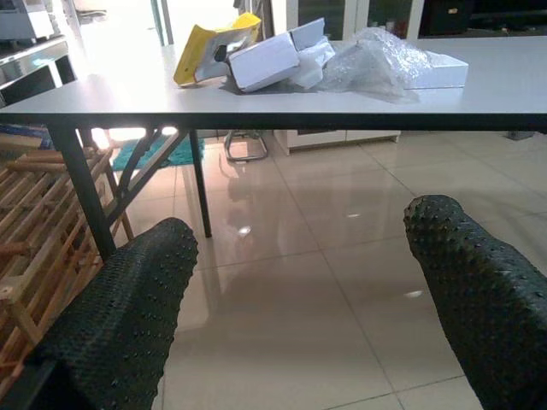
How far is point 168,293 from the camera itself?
0.080 meters

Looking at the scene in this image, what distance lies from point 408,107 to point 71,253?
0.803m

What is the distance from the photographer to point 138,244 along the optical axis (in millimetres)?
80

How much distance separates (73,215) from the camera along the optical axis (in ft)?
2.395

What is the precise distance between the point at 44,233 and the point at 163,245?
0.735m

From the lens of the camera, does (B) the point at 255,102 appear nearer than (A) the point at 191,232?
No

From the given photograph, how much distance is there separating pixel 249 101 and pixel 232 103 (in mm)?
23

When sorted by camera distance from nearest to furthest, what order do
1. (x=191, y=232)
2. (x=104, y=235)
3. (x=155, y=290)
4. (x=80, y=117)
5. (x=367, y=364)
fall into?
(x=155, y=290), (x=191, y=232), (x=80, y=117), (x=104, y=235), (x=367, y=364)

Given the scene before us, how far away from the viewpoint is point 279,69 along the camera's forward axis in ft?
1.614

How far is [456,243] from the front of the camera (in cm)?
7.7

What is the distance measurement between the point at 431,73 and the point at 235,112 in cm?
29.8

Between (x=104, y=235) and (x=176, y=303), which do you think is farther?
(x=104, y=235)

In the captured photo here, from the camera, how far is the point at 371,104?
0.459 meters

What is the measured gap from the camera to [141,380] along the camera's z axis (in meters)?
0.066

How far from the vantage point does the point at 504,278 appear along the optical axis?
0.063 meters

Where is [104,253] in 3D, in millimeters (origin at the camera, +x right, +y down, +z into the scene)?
(-342, 94, 689)

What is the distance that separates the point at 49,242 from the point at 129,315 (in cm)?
71.0

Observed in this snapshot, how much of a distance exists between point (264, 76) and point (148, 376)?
0.480 m

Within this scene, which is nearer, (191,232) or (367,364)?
(191,232)

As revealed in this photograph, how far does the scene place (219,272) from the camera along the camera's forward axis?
1199 mm

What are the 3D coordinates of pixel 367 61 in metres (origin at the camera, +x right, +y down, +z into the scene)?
(0.123, -0.201, 0.485)

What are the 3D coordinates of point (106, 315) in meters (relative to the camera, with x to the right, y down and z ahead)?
(-0.030, 0.019, 0.060)

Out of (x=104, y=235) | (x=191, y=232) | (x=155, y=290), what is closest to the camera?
(x=155, y=290)
